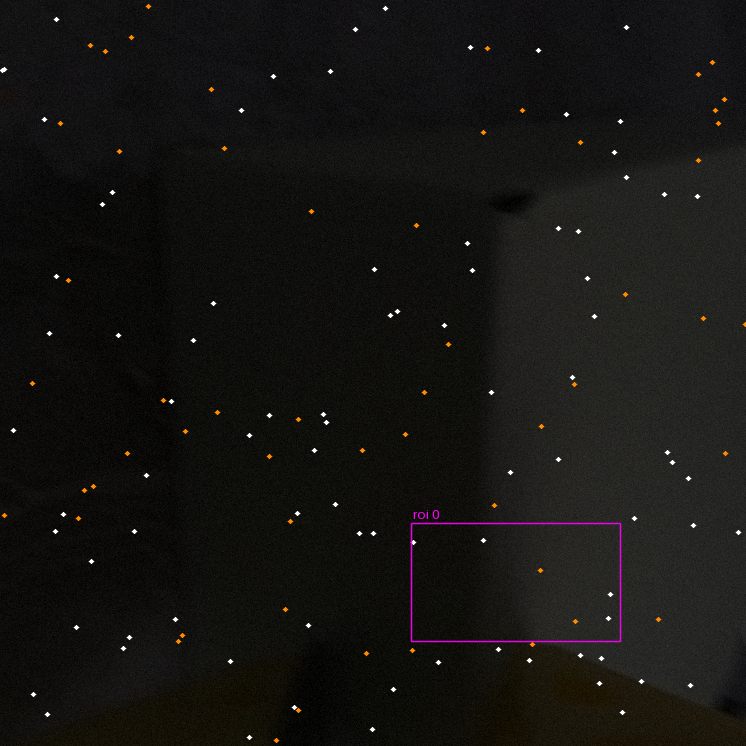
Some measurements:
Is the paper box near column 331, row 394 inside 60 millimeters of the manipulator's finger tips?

yes

